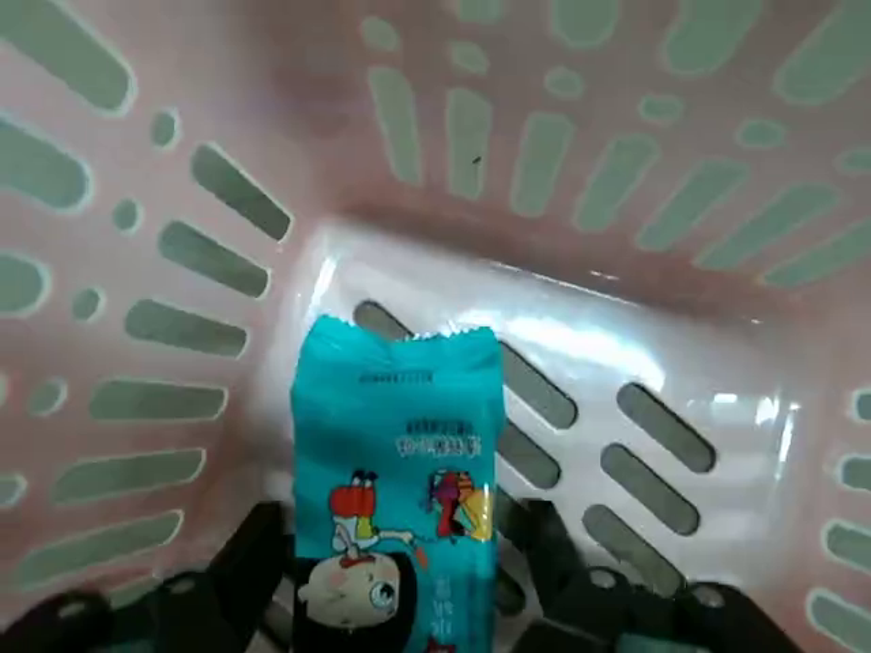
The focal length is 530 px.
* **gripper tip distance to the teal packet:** 4.0 centimetres.
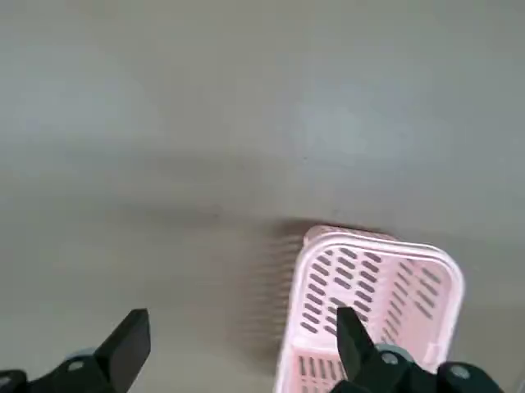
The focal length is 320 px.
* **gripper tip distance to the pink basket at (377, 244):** 25.8 centimetres.
